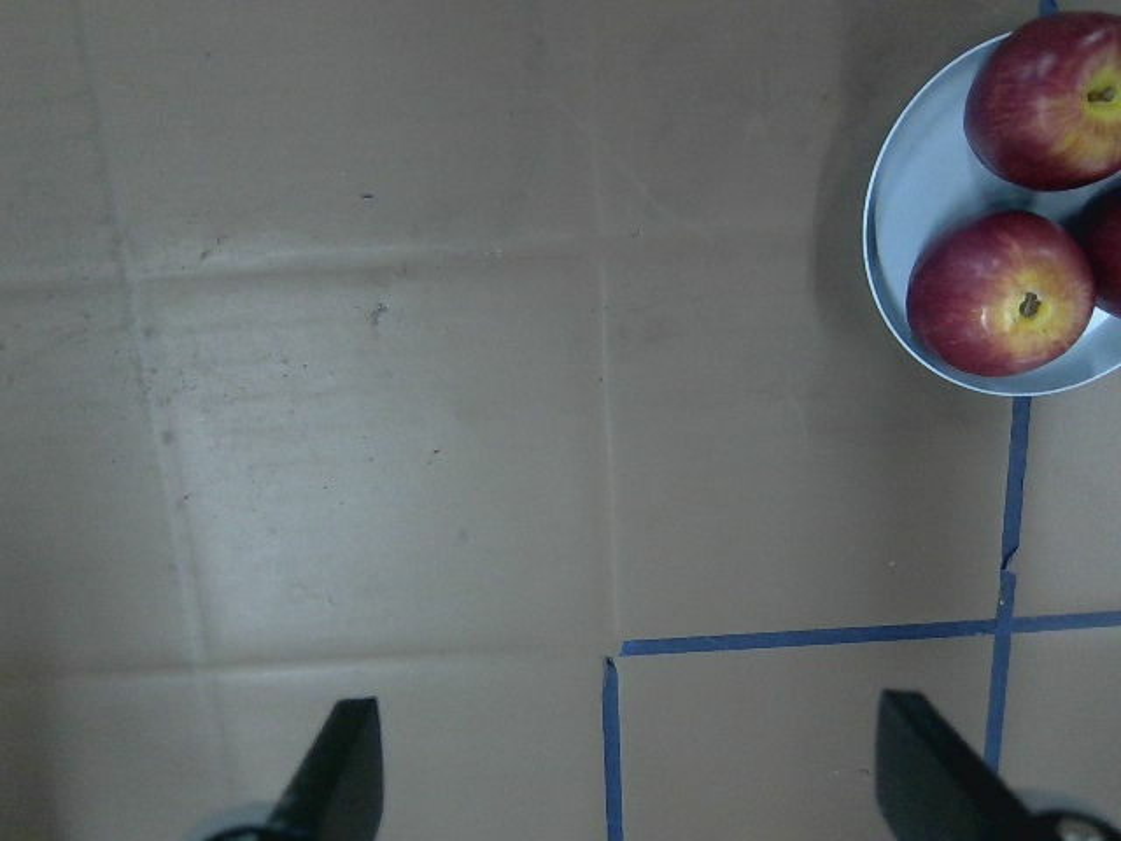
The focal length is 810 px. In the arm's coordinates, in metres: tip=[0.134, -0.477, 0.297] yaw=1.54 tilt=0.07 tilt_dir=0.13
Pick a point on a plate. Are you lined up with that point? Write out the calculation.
Plate: at (929, 184)
Going straight down, the gripper lands at: (583, 436)
Gap right in the image ≈ 0.181 m
Gap up in the image ≈ 0.129 m
Image right, in the arm's axes = (cos(yaw), sin(yaw)) = (cos(1.54), sin(1.54)) = (0.031, 1.000)
Image up, in the arm's axes = (-sin(yaw), cos(yaw)) = (-1.000, 0.031)
Move = gap right · image right + gap up · image up = 0.181 · (0.031, 1.000) + 0.129 · (-1.000, 0.031) = (-0.123, 0.185) m
Goal = tip + move = (0.134, -0.477) + (-0.123, 0.185) = (0.011, -0.292) m
Distance to move = √((-0.123)² + 0.185²) = 0.222 m
Lined up (within 0.02 m)? 0.222 ≥ 0.02, so no
